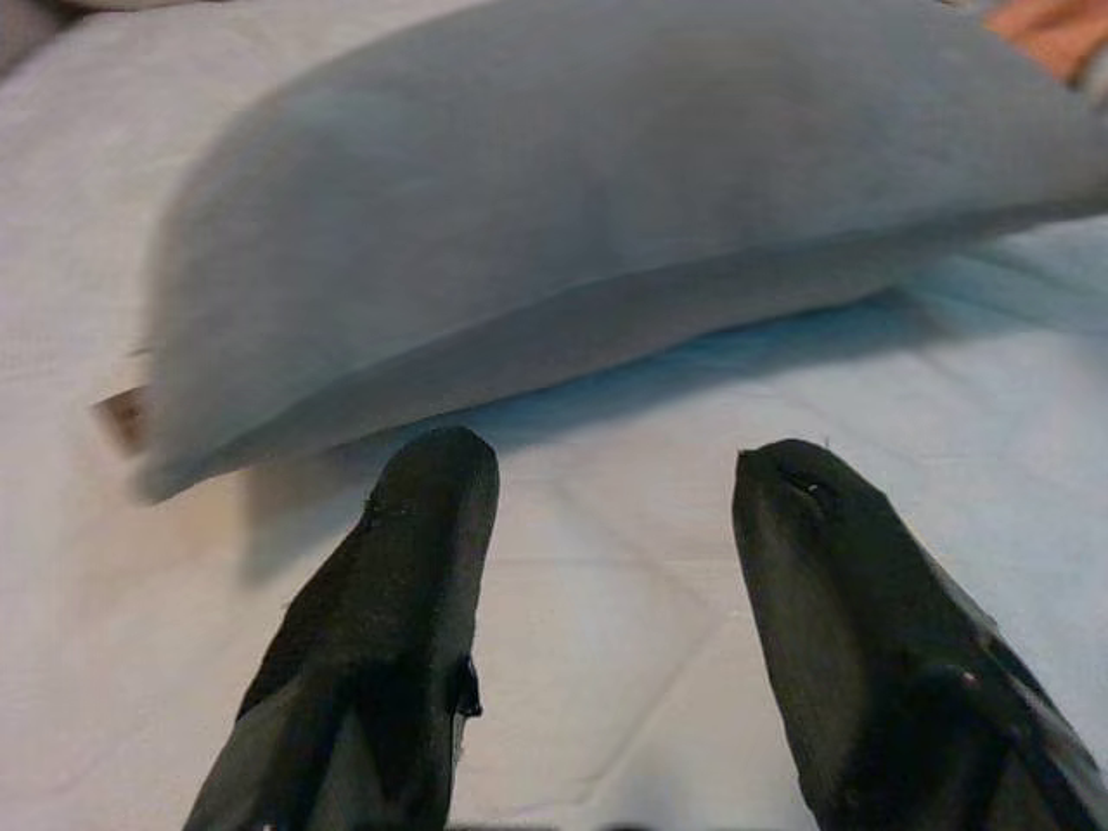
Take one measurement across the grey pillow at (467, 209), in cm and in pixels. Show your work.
Actual size: about 37.2 cm
Endpoints: (147, 302), (1014, 51)
Size in pixels = sqrt((1014 - 147)^2 + (302 - 51)^2) = 903 px
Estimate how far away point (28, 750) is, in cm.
28.1
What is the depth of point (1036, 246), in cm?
39.4
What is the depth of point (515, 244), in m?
0.261
